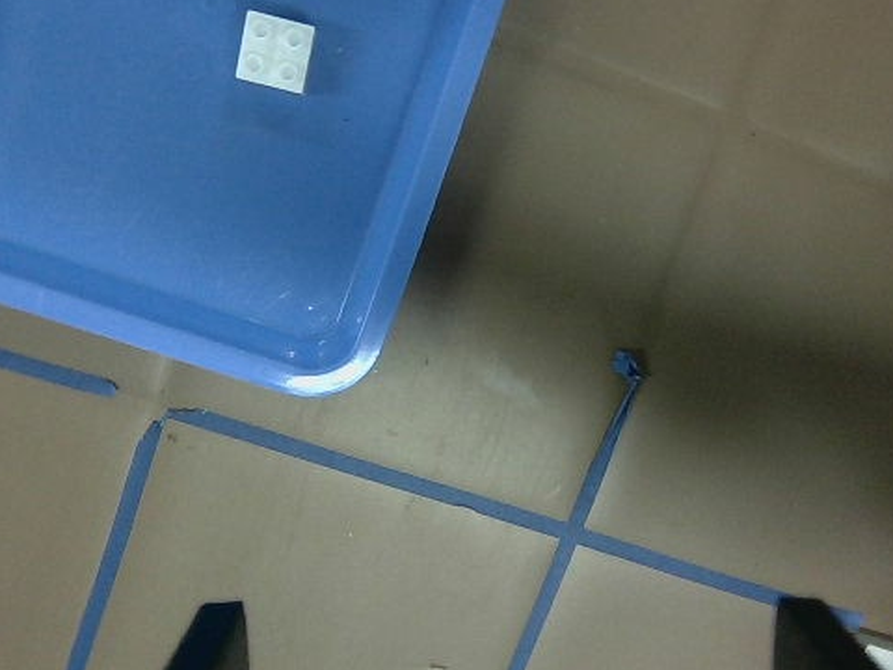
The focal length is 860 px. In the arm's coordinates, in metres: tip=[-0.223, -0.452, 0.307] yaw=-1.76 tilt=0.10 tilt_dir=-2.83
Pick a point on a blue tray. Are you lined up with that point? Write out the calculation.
Blue tray: at (64, 157)
Spot straight below the gripper: (444, 299)
Error right in the image ≈ -0.192 m
Error up in the image ≈ 0.077 m
Image right, in the arm's axes = (cos(yaw), sin(yaw)) = (cos(-1.76), sin(-1.76)) = (-0.188, -0.982)
Image up, in the arm's axes = (-sin(yaw), cos(yaw)) = (0.982, -0.188)
Move = error right × image right + error up × image up = -0.192 × (-0.188, -0.982) + 0.077 × (0.982, -0.188) = (0.112, 0.174) m
Target = tip + move = (-0.223, -0.452) + (0.112, 0.174) = (-0.111, -0.278) m
Length of the move = √(0.112² + 0.174²) = 0.207 m
Lined up (within 0.02 m)? 0.207 ≥ 0.02, so no
